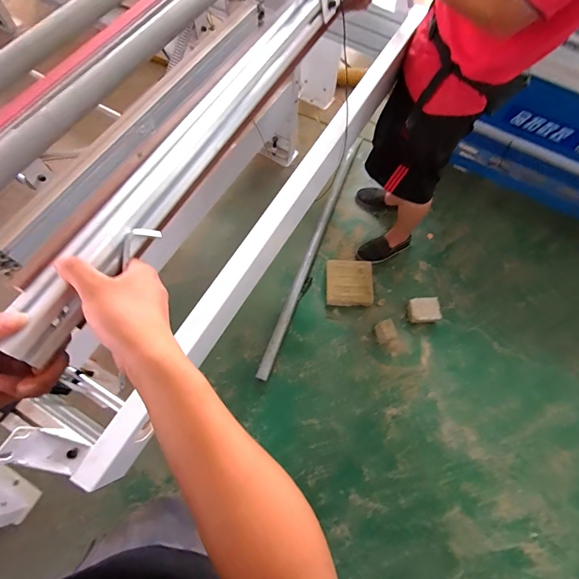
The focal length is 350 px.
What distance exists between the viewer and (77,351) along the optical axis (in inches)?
42.29

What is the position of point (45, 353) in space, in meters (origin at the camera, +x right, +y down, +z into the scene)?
(-0.224, 0.059, 0.323)

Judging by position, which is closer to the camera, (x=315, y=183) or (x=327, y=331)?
(x=315, y=183)

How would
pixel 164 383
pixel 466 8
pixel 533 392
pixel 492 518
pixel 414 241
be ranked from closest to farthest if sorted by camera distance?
pixel 164 383, pixel 466 8, pixel 492 518, pixel 533 392, pixel 414 241

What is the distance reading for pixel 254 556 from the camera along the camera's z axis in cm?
25.7

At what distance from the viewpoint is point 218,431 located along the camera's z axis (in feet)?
0.962

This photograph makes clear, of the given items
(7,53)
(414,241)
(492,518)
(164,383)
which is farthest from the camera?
(414,241)

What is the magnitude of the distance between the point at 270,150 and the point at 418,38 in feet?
3.097

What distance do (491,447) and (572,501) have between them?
372 mm

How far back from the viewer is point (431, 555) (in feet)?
3.901

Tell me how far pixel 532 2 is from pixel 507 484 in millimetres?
1438

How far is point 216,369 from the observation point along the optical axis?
144.0 cm

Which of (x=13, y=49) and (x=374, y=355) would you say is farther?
(x=374, y=355)

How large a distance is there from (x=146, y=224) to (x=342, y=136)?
0.619 meters

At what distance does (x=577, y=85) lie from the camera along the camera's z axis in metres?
1.382

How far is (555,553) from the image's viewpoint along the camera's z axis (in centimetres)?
128.9

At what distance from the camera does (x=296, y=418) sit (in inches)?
53.50

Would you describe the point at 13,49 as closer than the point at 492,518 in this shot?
Yes

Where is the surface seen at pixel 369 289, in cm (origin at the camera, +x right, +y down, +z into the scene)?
(34.3, 0.1, 150.4)

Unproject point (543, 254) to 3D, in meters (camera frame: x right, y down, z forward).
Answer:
(1.227, -0.170, 1.705)

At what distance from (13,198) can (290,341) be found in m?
1.023

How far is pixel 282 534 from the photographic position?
25.8 cm

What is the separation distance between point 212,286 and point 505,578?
146.1 centimetres
